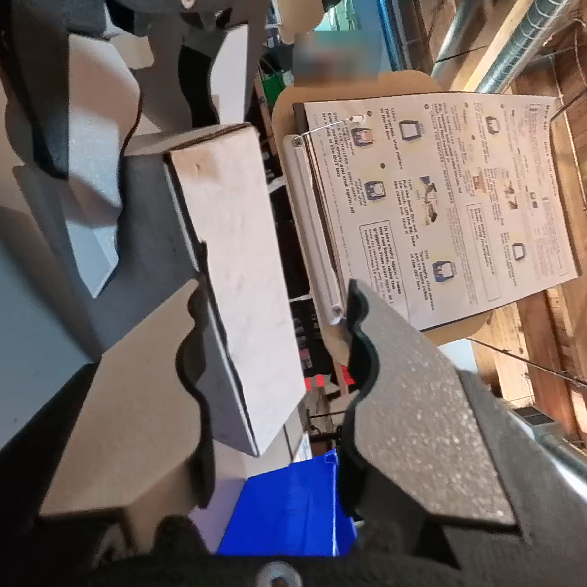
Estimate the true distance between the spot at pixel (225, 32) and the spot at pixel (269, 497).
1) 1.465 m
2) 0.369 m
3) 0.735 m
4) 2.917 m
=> 2
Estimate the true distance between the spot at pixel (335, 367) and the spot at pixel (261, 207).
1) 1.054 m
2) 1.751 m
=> 2
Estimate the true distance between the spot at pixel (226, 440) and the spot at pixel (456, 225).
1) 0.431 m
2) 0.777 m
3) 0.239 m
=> 1
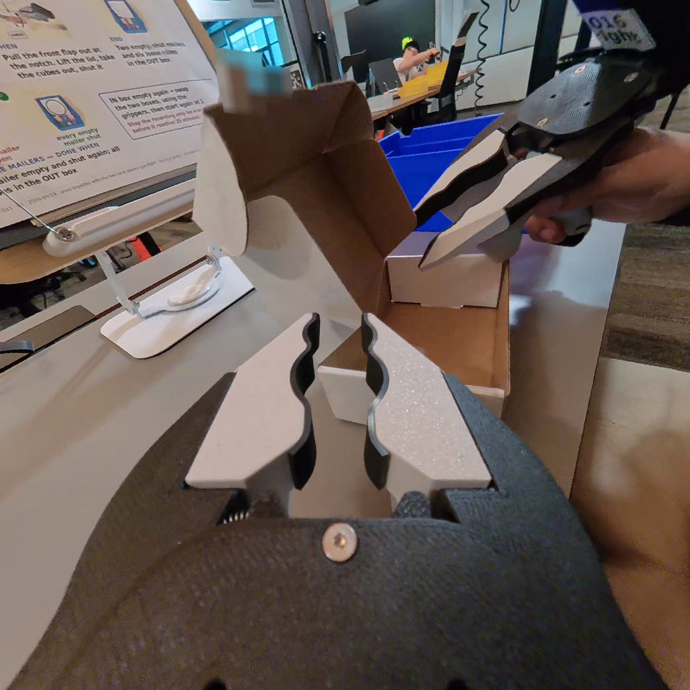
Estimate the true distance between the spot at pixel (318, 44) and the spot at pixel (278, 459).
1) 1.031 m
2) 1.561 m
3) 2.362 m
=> 2
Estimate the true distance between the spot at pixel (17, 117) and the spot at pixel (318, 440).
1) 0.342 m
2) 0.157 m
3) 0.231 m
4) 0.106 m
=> 1
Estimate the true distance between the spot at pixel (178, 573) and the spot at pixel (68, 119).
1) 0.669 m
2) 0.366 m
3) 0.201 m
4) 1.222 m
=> 2
